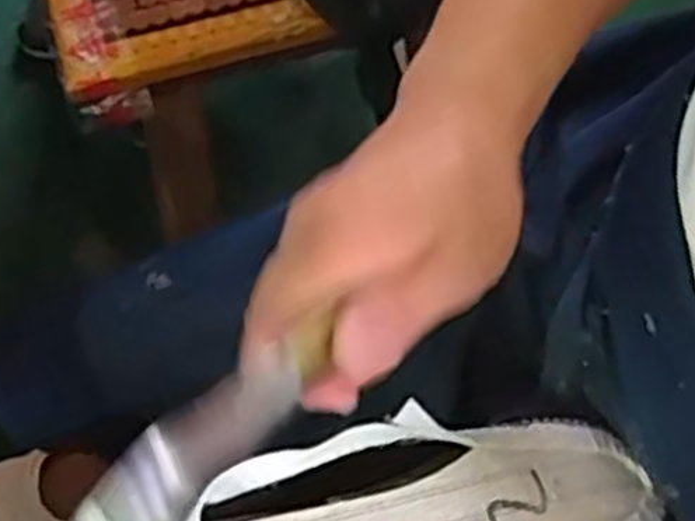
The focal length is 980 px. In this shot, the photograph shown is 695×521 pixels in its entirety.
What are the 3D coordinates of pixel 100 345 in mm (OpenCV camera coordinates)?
(-141, 48, 554)

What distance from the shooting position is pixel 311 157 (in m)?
1.10

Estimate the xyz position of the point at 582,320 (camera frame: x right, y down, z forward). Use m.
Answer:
(0.114, 0.029, 0.482)

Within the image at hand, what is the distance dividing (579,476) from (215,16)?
0.42 metres

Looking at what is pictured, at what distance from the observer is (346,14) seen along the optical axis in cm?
66.9

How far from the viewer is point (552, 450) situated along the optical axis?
0.44 m

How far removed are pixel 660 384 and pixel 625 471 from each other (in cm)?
6.9

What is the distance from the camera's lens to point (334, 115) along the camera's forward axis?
1.09 meters

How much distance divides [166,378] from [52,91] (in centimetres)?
80.5

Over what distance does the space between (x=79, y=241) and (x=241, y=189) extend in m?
0.22

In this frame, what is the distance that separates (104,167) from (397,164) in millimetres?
892

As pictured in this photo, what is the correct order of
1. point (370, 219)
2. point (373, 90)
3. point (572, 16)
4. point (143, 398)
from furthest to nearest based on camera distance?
point (373, 90) → point (143, 398) → point (572, 16) → point (370, 219)

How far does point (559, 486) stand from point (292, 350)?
0.17 metres

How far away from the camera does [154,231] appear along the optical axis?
1.15 metres

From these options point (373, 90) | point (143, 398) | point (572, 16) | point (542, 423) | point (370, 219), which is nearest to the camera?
point (370, 219)

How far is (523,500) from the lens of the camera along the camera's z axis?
417mm

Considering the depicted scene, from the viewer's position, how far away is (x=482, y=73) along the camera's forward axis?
368 millimetres

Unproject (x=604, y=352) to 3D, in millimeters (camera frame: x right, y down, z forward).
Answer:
(126, 45, 483)

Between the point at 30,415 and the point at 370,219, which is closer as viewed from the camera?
the point at 370,219

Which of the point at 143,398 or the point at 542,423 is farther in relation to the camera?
the point at 143,398

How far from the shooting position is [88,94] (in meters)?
0.68

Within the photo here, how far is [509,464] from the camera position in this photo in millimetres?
424
